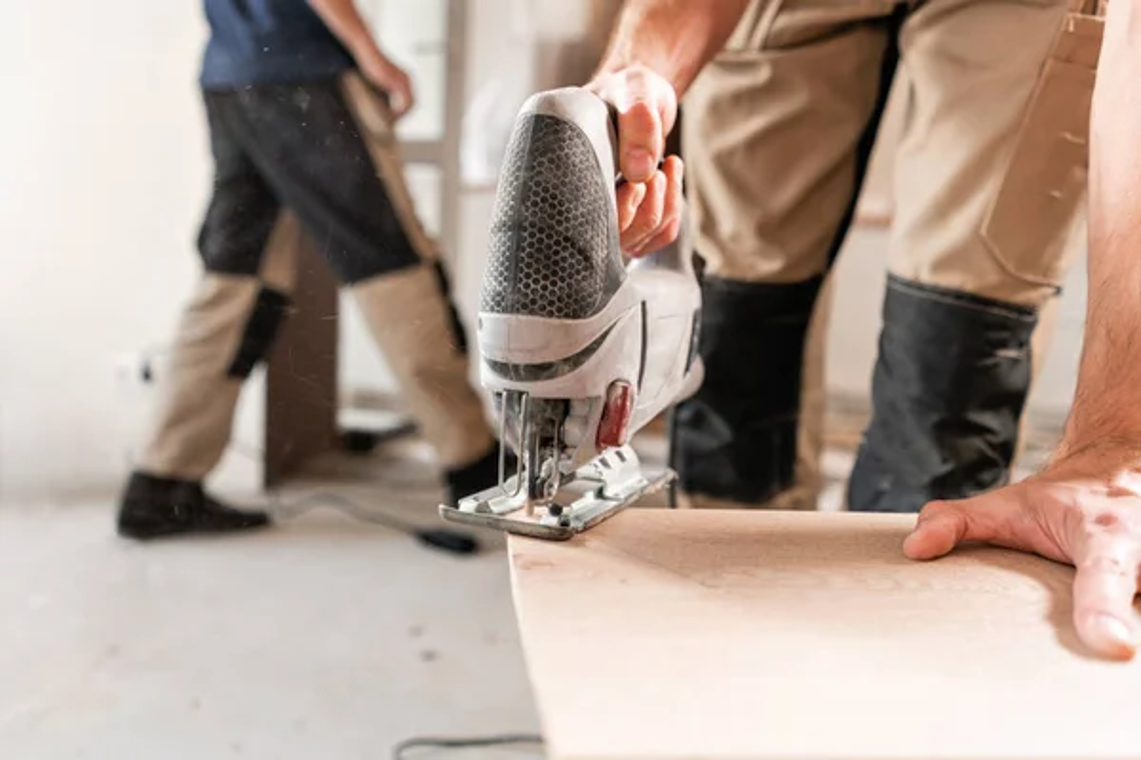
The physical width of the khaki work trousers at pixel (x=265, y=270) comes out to 0.4 metres.
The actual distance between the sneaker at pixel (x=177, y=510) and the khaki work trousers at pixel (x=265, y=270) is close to 0.6 metres.
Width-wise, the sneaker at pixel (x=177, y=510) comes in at 0.1 metres.
